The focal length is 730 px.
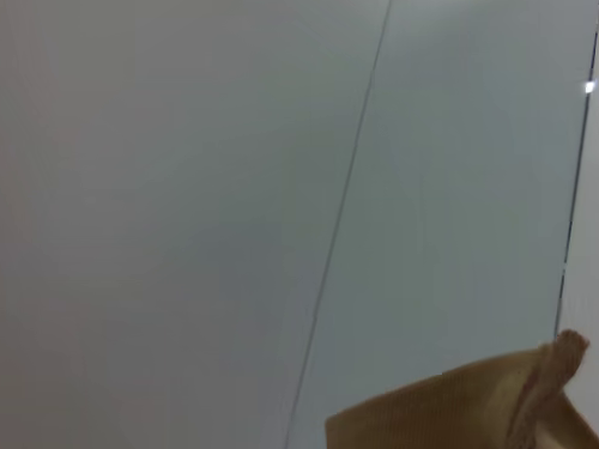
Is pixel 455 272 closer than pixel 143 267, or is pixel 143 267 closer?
pixel 143 267

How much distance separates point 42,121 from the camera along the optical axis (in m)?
0.44

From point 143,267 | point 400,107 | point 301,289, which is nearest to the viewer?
point 143,267

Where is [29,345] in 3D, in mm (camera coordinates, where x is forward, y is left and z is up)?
(439, 162, -73)

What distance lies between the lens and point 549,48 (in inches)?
35.36

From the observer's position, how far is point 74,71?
0.46m

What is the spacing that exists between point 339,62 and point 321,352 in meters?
0.25

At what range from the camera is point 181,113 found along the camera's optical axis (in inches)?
20.35

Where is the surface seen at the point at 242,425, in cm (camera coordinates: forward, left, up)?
(56.1, 4.3, -15.3)

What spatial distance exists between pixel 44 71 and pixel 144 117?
0.07 m

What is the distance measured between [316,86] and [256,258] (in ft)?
0.52

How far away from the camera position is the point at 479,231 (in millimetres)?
805

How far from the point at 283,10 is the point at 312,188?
5.82 inches

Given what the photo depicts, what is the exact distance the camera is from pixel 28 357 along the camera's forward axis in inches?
17.26

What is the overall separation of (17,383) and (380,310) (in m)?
0.35

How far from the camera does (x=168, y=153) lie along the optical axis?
0.51m

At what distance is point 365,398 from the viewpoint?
666 millimetres

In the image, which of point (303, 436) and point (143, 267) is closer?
point (143, 267)

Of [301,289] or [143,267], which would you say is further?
[301,289]

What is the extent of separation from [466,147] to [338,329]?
0.876 feet

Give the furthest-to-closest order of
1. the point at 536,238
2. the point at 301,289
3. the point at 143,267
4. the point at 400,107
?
the point at 536,238, the point at 400,107, the point at 301,289, the point at 143,267

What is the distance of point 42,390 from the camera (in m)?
0.45

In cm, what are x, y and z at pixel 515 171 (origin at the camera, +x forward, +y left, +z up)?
(85.8, -25.1, 6.2)
